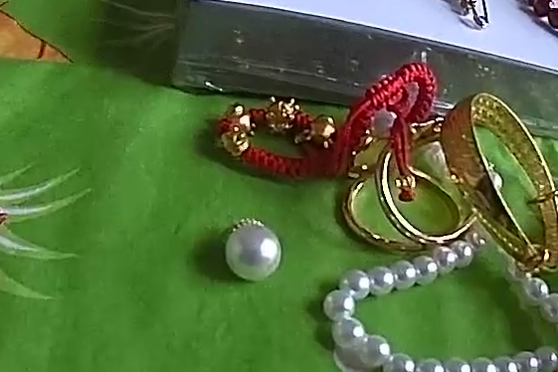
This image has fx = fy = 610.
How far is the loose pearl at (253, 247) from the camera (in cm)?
14.8
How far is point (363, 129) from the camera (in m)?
0.170
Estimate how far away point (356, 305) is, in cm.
15.7
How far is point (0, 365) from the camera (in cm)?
11.5
